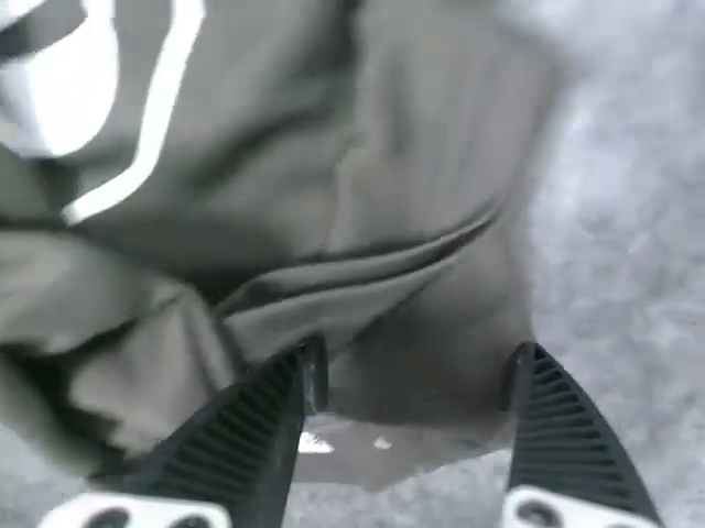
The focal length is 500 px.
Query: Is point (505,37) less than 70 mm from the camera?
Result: no
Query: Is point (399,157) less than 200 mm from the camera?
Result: yes
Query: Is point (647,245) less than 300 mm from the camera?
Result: yes
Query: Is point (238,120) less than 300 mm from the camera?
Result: yes
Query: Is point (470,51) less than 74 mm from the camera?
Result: no
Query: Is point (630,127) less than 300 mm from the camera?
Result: yes
